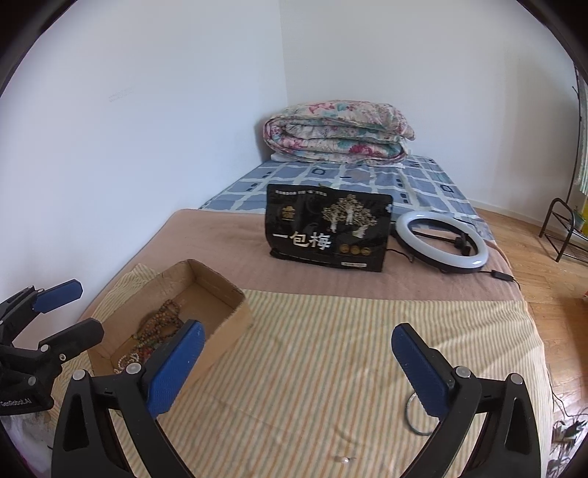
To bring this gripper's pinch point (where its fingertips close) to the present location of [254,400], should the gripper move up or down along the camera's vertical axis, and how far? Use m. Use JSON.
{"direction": "down", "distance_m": 0.148}

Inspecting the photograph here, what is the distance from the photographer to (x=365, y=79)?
3.525 feet

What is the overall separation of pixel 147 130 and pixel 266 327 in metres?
0.614

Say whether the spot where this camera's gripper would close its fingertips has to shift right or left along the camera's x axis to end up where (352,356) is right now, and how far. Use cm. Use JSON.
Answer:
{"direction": "right", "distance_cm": 7.7}

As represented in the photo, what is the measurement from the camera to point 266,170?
1038 mm

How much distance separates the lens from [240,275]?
0.434m

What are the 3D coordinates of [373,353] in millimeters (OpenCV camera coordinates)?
(107, 137, 281)

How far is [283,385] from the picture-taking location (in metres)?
0.258

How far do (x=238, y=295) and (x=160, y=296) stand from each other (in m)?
0.164

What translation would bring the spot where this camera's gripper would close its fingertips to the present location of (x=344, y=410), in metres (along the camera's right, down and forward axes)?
(0.057, 0.153, 0.094)

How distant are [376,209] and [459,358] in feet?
0.927

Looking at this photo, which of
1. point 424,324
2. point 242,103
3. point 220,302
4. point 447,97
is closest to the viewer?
point 424,324

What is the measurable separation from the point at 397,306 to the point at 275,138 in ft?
3.285

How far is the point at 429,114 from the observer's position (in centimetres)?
107.4

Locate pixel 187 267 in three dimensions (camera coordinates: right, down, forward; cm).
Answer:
(-20.1, 2.3, 38.4)

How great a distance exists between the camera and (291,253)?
450mm

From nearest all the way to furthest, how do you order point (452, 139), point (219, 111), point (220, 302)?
1. point (220, 302)
2. point (219, 111)
3. point (452, 139)

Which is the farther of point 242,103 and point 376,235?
point 242,103

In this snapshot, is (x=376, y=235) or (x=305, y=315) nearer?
(x=305, y=315)

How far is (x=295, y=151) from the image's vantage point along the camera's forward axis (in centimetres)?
105.4

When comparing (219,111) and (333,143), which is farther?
(333,143)

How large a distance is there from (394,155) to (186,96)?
93.8 cm

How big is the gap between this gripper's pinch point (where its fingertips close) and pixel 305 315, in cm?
22.4

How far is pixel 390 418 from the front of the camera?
0.674ft

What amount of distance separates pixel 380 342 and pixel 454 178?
1.563m

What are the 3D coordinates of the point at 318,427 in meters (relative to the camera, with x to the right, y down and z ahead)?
(0.026, 0.204, 0.210)

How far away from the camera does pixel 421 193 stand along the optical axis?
0.731m
